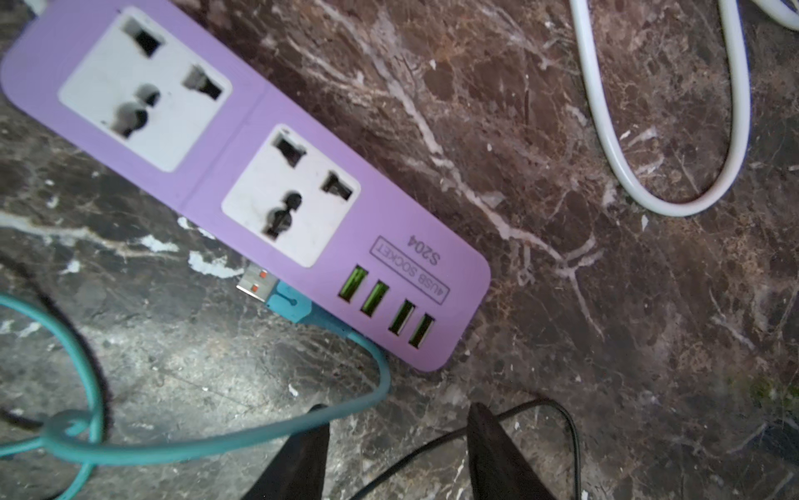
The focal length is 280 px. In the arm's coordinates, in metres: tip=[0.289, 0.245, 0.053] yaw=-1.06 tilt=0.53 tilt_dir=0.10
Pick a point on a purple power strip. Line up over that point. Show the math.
Purple power strip: pixel (445, 282)
Spot straight below the gripper: (379, 373)
Gap right in the image: about 0.020 m
Gap up in the image: about 0.042 m
Image right, in the arm's axes = (cos(yaw), sin(yaw)) = (cos(-1.06), sin(-1.06)) = (0.489, -0.872)
Image up, in the arm's axes = (-sin(yaw), cos(yaw)) = (0.872, 0.489)
Move = gap right * image right + gap up * image up = 0.020 * (0.489, -0.872) + 0.042 * (0.872, 0.489) = (0.046, 0.003) m
New position = tip + move = (0.289, 0.245) + (0.046, 0.003) = (0.335, 0.248) m
Distance to move = sqrt(0.046^2 + 0.003^2) = 0.046 m
Already lined up (within 0.02 m)? 0.046 >= 0.02, so no
